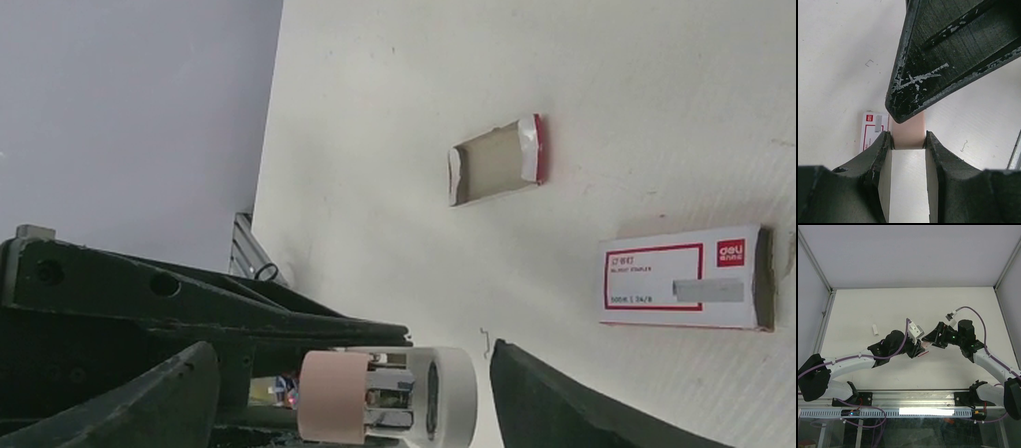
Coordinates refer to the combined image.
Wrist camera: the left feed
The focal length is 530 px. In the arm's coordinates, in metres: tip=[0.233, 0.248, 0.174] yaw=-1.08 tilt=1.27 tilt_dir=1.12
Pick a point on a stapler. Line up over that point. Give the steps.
Stapler: pixel (386, 396)
Where the gripper would land: (685, 330)
Error right in the picture ≈ 0.011 m (measured in the arm's xy plane; from this camera angle, the point appears left of the landing spot)
Error up in the picture ≈ -0.011 m
Picture right, in the arm's axes = (cos(yaw), sin(yaw)) = (cos(-1.08), sin(-1.08)) = (0.471, -0.882)
Picture up, in the arm's axes = (-sin(yaw), cos(yaw)) = (0.882, 0.471)
Move = error right × picture right + error up × picture up = 0.011 × (0.471, -0.882) + (-0.011) × (0.882, 0.471) = (-0.005, -0.015) m
New position = tip + move = (0.233, 0.248) + (-0.005, -0.015) = (0.228, 0.233) m
Distance to move = √((-0.005)² + (-0.015)²) = 0.016 m
Lined up before the move (within 0.02 m)? 0.016 < 0.02, so yes
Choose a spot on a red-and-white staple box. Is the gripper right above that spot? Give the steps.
Red-and-white staple box: pixel (687, 277)
Where the gripper would land: (685, 330)
Error right in the picture ≈ 0.009 m
Error up in the picture ≈ 0.023 m
Picture right, in the arm's axes = (cos(yaw), sin(yaw)) = (cos(-1.08), sin(-1.08)) = (0.471, -0.882)
Picture up, in the arm's axes = (-sin(yaw), cos(yaw)) = (0.882, 0.471)
Move = error right × picture right + error up × picture up = 0.009 × (0.471, -0.882) + 0.023 × (0.882, 0.471) = (0.025, 0.003) m
New position = tip + move = (0.233, 0.248) + (0.025, 0.003) = (0.258, 0.251) m
Distance to move = √(0.025² + 0.003²) = 0.025 m
Lined up (within 0.02 m)? 0.025 ≥ 0.02, so no
